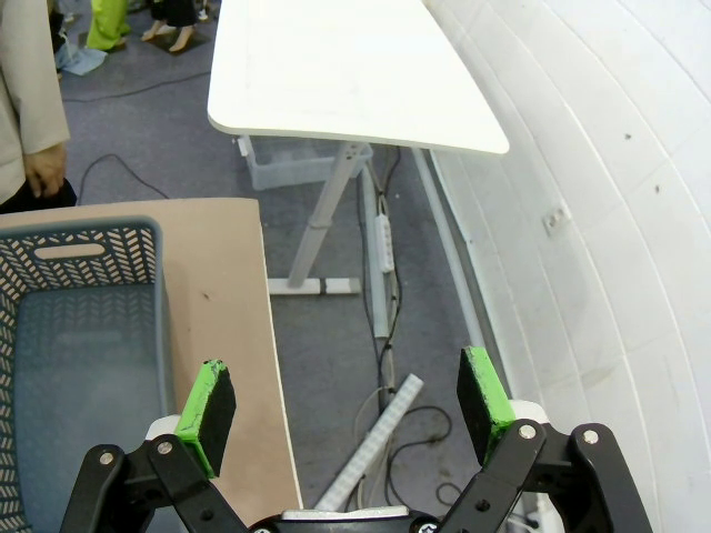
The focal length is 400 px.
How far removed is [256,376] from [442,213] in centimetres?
154.3

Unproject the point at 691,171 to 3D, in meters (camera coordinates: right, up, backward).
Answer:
(0.836, 0.261, -0.741)

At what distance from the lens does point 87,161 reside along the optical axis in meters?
1.432

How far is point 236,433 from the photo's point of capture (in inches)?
15.59

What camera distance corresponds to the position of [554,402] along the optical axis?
126.2 centimetres

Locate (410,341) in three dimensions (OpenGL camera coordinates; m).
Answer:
(0.208, -0.249, -1.533)

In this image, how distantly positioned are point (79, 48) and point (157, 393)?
2.357 metres

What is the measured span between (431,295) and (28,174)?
145.1 centimetres

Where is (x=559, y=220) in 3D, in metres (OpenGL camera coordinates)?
(0.668, 0.183, -1.217)

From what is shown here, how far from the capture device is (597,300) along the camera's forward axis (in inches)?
42.68

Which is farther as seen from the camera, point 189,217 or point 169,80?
point 169,80

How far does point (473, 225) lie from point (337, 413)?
94.8 centimetres

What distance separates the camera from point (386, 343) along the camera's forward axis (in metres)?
1.492

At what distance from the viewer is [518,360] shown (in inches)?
57.08

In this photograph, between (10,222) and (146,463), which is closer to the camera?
(146,463)

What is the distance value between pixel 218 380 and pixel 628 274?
116.9cm

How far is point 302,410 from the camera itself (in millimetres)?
1310

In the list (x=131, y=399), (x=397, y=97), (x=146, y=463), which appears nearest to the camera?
(x=146, y=463)

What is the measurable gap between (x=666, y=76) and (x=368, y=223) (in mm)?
1259

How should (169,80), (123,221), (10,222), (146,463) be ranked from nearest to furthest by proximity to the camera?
(146,463)
(123,221)
(10,222)
(169,80)

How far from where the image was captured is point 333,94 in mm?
688

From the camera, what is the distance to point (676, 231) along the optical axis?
0.809 metres
